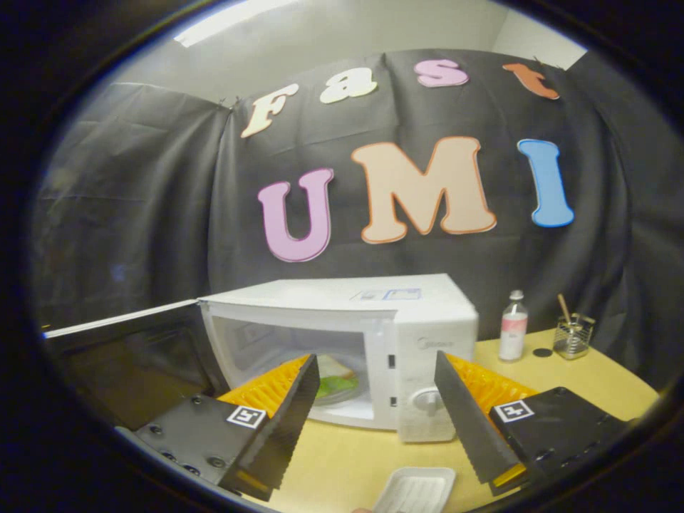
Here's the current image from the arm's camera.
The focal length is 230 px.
Is point <495, 251> in front of the white box-shaped microwave oven at pixel <407, 313>, as seen from the camera?
No
In the actual world, the pink label at pixel <513, 326> is how far from the white box-shaped microwave oven at pixel <407, 313>? Tell me briefly.
Best guess: 35.5 centimetres.
How far is point <495, 251> from point <524, 274>? Tell me briefly.
It's about 11.2 centimetres.
I'd like to know which is nearer the camera: point <214, 249> or the pink label at pixel <513, 326>. Tell me briefly.
The pink label at pixel <513, 326>, by the look of it.
